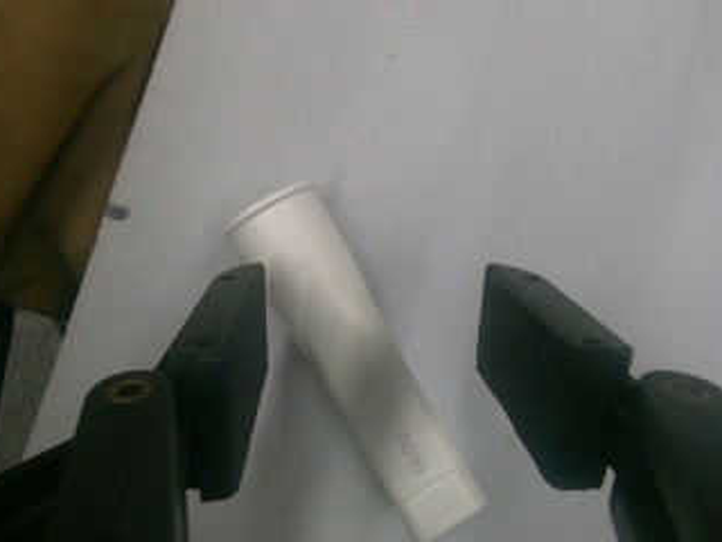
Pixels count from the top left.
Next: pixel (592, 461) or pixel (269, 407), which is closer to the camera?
Pixel (592, 461)
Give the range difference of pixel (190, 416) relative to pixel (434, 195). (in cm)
Approximately -6.9cm
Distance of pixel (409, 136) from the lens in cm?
Approximately 13.7cm
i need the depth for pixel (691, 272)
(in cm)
Approximately 14.3cm
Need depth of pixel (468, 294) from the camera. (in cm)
Approximately 13.8cm
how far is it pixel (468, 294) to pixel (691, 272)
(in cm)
Approximately 6.3cm
